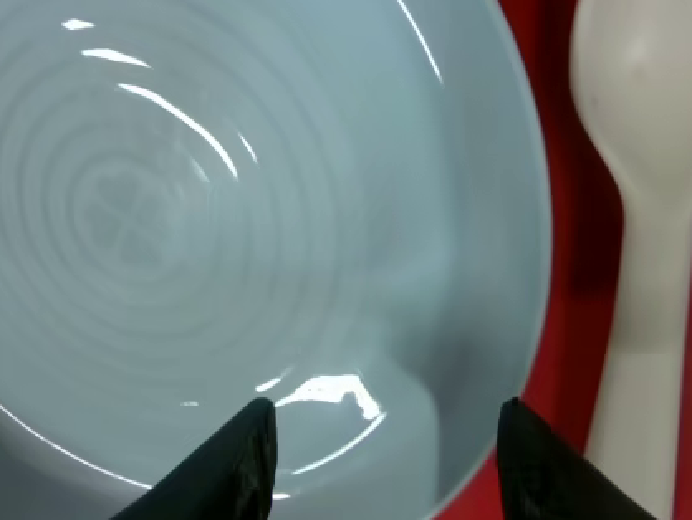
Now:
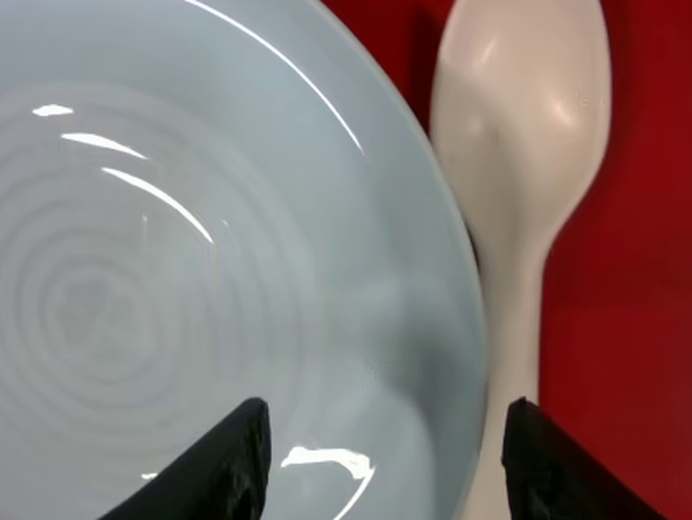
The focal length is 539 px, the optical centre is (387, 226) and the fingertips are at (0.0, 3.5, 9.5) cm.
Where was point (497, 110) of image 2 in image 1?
[656, 33]
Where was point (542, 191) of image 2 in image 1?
out of view
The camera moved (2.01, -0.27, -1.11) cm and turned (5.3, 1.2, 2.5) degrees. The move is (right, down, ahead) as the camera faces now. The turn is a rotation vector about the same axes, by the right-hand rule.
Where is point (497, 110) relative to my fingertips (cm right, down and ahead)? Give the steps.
Same point in image 1: (656, 33)
Lens distortion: small
Corrected for the turn = (656, 33) rotated by (-5.3, -1.2, -2.5) degrees = (627, 78)
Disparity in x = 627 - 497 = 130 px
Pixels from centre = 627 - 387 = 240 px
Depth = (focal length · move right - pixels from centre · move ahead) / disparity = (539 · 2.01 - 240 · (-1.11)) / 130 = (1083.39 - (-266.4)) / 130 = 1349.79 / 130 = 10.4 cm
Right of the camera = (x - centre x) · depth / focal length = (497 - 387) · 10.4 / 539 = 2.1 cm
Down from the camera = (y - centre y) · depth / focal length = (110 - 226) · 10.4 / 539 = -2.2 cm
From the fingertips = (right, down, depth) - fingertips = (2.1, -2.2, 10.4) - (0.0, 3.5, 9.5) = (2.1, -5.7, 0.9) cm
Would the fingertips close on that exact spot? no
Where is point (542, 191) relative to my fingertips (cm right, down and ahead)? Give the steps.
Same point in image 1: out of view, so can't triangulate
Estimated depth ≈ 10.4 cm
Right of the camera = (x - centre x) · depth / focal length = (542 - 387) · 10.4 / 539 = 3.0 cm
Down from the camera = (y - centre y) · depth / focal length = (191 - 226) · 10.4 / 539 = -0.7 cm
From the fingertips = (right, down, depth) - fingertips = (3.0, -0.7, 10.4) - (0.0, 3.5, 9.5) = (3.0, -4.2, 0.9) cm
Would the fingertips close on that exact spot? no
